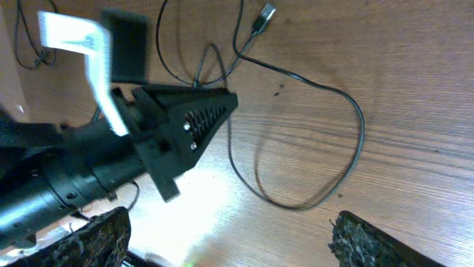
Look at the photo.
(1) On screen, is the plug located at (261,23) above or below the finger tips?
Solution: above
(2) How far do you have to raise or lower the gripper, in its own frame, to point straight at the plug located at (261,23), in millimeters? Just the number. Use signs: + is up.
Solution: 71
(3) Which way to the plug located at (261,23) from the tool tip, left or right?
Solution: right
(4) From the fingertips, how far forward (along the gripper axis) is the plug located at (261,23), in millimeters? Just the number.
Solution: 220
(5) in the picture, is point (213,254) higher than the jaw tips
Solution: no
